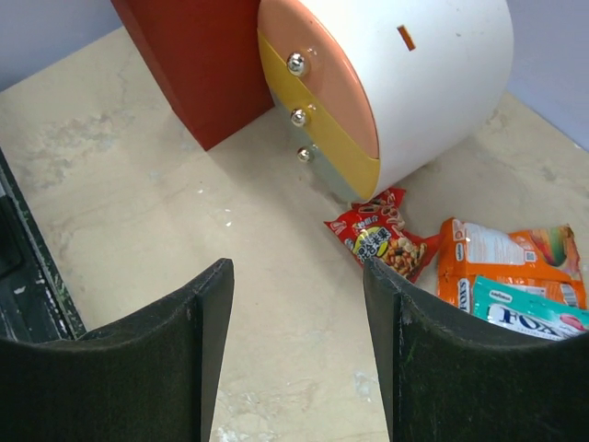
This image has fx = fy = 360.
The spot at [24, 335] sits 47 centimetres from the camera.
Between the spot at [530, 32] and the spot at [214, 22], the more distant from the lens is the spot at [530, 32].
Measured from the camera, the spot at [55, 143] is 59 centimetres away.
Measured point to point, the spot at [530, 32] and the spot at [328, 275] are 44 centimetres apart.
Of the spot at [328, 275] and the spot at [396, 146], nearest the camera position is the spot at [396, 146].
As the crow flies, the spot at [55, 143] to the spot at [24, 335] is 31 centimetres.
